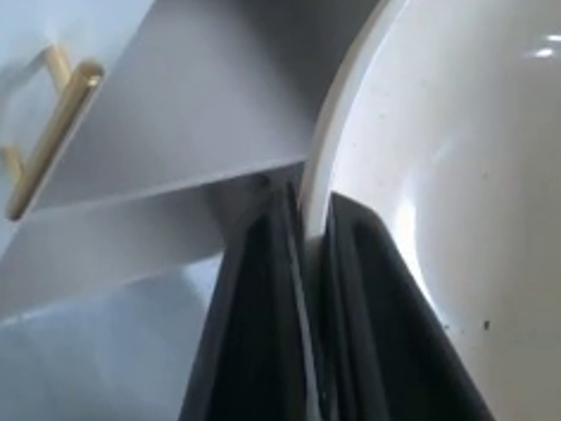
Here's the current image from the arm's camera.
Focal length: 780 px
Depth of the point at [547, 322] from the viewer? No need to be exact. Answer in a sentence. The distance from the camera to the point at [547, 322] is 18 centimeters.
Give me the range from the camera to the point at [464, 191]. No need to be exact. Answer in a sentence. Along the camera's viewing axis, the point at [464, 191] is 17 centimeters out.
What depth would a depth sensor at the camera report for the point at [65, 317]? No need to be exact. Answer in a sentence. In camera coordinates, the point at [65, 317] has a depth of 98 centimeters.
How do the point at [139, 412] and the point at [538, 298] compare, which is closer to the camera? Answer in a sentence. Comparing the point at [139, 412] with the point at [538, 298], the nearer to the camera is the point at [538, 298].
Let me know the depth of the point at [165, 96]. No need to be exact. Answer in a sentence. The distance between the lens and the point at [165, 96] is 70 centimeters.
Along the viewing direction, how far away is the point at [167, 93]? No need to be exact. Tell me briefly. The scene depth at the point at [167, 93] is 70 centimeters.
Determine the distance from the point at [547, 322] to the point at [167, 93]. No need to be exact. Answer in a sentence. The Euclidean distance from the point at [547, 322] to the point at [167, 93] measures 57 centimeters.
